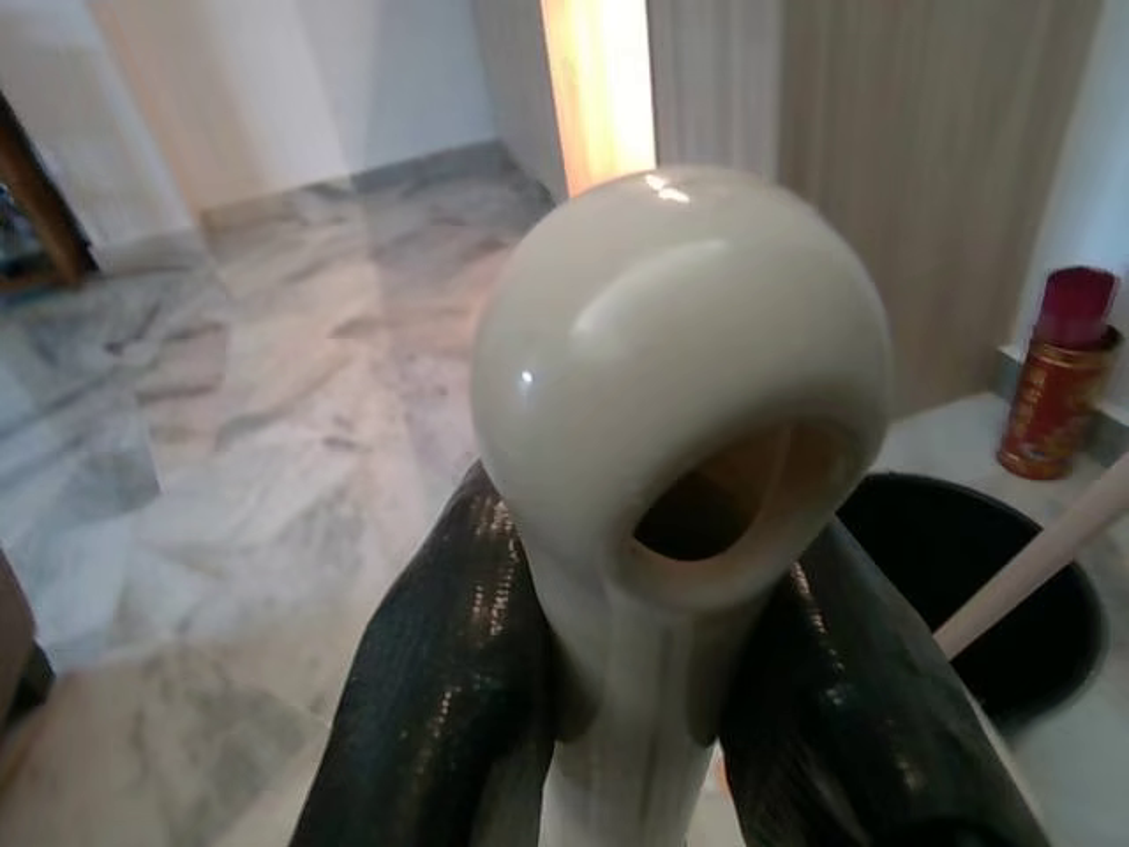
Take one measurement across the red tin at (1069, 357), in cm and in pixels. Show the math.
Actual span ≈ 32.0 cm
Opposite edges: (1034, 479), (1095, 269)
Span in pixels = sqrt((1095 - 1034)^2 + (479 - 269)^2) = 219 px
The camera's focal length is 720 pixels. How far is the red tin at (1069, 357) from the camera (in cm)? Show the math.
Depth = focal length * actual span / span in pixels = 720 * 32.0 / 219 = 105.2 cm
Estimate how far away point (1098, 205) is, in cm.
99.2
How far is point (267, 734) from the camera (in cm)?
94.1
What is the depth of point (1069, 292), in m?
0.937
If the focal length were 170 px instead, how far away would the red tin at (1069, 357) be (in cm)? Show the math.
Depth = focal length * actual span / span in pixels = 170 * 32.0 / 219 = 24.8 cm
